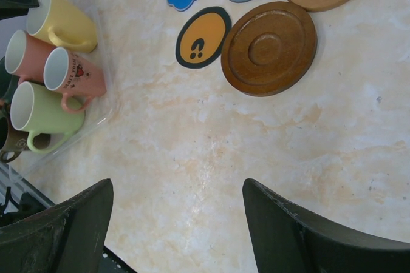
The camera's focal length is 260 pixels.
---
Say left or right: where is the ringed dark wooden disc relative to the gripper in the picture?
right
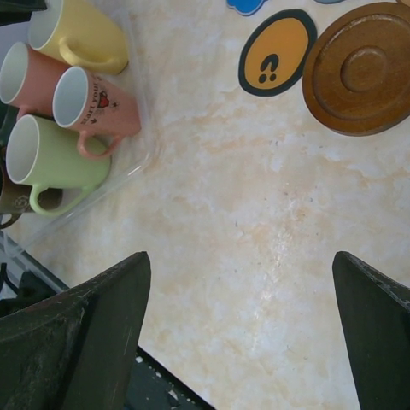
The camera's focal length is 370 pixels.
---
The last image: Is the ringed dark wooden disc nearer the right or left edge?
right
